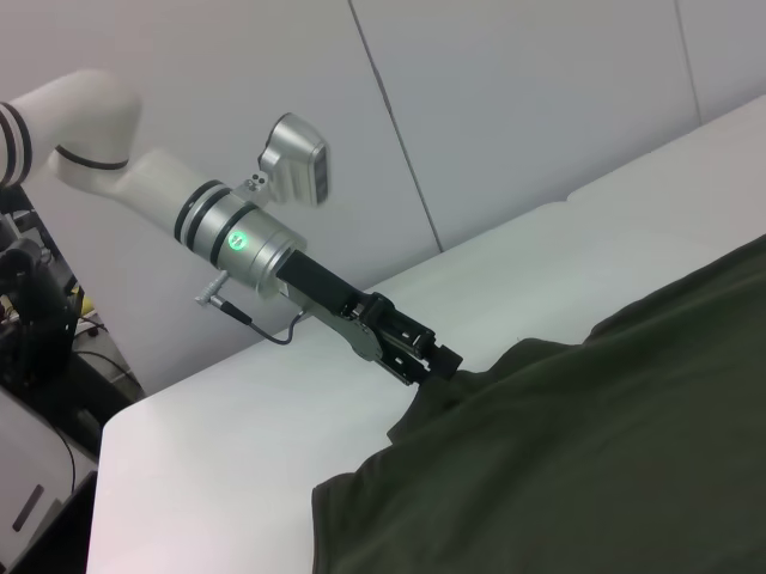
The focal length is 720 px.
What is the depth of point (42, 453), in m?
1.575
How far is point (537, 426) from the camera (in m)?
0.494
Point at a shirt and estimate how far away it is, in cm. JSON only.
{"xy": [575, 455], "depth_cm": 45.9}
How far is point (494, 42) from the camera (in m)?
0.844
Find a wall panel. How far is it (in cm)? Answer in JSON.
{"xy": [515, 108], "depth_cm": 87.4}
